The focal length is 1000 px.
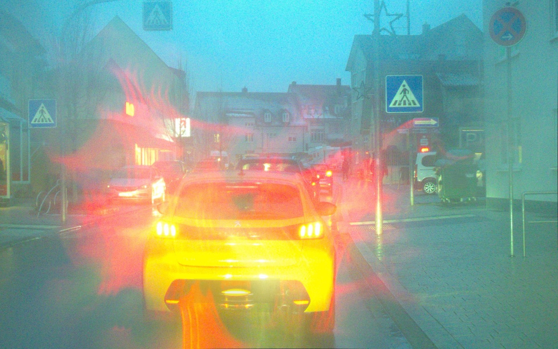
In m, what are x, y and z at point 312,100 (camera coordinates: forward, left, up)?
(20.00, -0.70, 1.41)

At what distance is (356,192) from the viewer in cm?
1993

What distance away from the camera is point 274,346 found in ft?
26.4

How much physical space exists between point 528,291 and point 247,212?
426 cm

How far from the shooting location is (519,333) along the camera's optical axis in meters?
8.60

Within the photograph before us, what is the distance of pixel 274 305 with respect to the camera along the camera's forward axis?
8.16 m

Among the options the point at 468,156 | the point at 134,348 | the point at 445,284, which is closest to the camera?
the point at 134,348

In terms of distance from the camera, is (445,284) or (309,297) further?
(445,284)

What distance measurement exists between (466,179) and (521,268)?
18.0 m

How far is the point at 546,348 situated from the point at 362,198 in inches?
481

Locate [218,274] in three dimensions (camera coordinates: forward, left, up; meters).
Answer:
(8.16, 0.48, -0.84)

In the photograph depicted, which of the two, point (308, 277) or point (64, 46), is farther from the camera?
point (64, 46)

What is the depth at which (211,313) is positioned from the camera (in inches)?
320

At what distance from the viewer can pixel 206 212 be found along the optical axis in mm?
8375

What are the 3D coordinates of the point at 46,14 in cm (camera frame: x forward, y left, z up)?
(2609, 605, 407)

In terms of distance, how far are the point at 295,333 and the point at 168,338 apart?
3.38ft

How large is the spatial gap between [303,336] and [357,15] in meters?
12.5

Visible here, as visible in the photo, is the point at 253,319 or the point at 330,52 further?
the point at 330,52

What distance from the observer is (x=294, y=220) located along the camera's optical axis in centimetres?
828

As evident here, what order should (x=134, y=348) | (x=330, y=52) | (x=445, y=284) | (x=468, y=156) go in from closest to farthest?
(x=134, y=348), (x=445, y=284), (x=330, y=52), (x=468, y=156)

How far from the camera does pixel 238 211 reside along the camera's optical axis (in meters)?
8.24

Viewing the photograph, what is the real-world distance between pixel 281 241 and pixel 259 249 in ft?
0.69

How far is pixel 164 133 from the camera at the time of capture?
56023 millimetres
